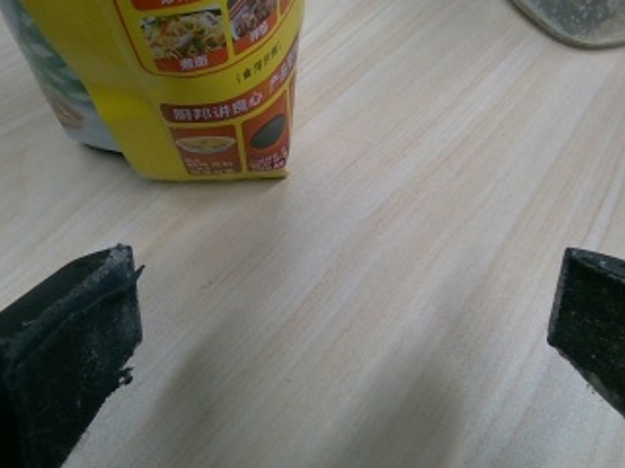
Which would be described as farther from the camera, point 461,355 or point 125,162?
point 125,162

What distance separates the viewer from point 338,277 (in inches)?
5.17

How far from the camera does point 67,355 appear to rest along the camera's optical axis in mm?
63

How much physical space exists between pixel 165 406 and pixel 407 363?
6.6 cm

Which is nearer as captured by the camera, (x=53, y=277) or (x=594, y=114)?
(x=53, y=277)

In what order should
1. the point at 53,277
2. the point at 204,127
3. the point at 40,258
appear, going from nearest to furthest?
the point at 53,277
the point at 204,127
the point at 40,258

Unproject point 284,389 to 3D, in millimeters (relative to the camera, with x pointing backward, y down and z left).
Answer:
(-113, 42, 8)

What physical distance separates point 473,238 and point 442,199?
0.058 feet

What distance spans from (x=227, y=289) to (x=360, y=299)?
4.0 centimetres

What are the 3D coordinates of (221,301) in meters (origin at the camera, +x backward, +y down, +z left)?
(-0.124, 0.020, 0.027)

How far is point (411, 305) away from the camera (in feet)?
0.422

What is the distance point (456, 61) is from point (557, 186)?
73 millimetres

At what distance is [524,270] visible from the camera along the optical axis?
138 mm

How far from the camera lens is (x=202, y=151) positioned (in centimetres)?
11.6

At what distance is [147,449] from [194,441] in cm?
1.1

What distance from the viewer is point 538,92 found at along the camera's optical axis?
7.23 inches

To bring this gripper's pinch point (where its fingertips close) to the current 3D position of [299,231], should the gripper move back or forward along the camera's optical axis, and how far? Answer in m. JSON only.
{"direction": "forward", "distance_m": 0.025}

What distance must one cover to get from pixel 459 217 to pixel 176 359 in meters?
0.102

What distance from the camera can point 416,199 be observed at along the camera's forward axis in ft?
0.489

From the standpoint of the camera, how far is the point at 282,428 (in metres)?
0.108

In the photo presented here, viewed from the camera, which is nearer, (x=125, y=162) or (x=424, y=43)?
(x=125, y=162)

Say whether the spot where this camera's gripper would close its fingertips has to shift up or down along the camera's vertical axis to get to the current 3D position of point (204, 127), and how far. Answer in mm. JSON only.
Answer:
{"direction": "up", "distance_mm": 34}

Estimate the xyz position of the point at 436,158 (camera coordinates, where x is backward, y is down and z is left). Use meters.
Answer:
(-0.159, -0.028, -0.046)

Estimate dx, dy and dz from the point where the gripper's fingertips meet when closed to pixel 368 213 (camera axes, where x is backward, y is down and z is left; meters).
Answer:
(-0.031, -0.014, -0.011)

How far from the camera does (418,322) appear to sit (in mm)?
126

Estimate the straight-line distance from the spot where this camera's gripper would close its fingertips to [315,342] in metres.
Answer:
0.025

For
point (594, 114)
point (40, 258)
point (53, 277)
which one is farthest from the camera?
point (594, 114)
